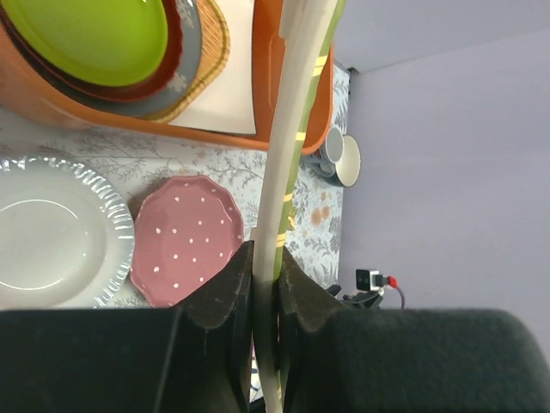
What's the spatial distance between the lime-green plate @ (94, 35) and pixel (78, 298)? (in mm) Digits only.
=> 267
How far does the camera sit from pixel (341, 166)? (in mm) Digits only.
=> 697
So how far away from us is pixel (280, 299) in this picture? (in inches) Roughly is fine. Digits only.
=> 4
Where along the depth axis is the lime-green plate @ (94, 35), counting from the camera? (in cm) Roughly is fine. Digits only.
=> 32
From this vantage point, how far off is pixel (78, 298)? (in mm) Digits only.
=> 357
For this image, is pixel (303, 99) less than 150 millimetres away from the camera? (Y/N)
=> Y
